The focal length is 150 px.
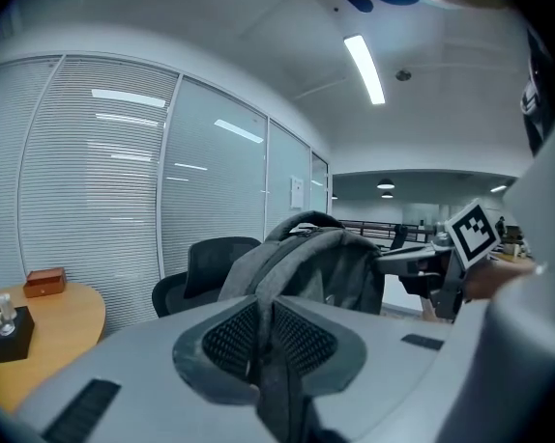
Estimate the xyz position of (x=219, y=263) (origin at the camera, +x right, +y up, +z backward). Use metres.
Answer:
(-0.193, -0.142, -0.458)

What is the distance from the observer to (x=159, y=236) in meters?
0.873

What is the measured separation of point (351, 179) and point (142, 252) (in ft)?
14.310

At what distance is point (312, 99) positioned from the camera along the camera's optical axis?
232.9 cm

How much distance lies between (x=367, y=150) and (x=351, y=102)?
1.124 metres

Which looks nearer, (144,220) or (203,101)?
(144,220)

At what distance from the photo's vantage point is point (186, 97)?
917 mm

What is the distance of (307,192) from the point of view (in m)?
2.552

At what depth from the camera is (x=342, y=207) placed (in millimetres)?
3970

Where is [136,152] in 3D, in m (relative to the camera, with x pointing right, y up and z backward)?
(-0.991, 0.499, -0.708)

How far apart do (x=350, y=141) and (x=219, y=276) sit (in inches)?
155.84

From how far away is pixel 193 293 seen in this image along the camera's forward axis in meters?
0.371

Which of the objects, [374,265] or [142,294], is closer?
[374,265]

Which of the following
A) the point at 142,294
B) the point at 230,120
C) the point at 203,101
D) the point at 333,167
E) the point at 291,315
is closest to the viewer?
the point at 291,315

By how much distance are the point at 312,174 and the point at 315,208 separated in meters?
0.689

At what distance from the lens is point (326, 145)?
323.4cm

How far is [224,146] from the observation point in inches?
50.34
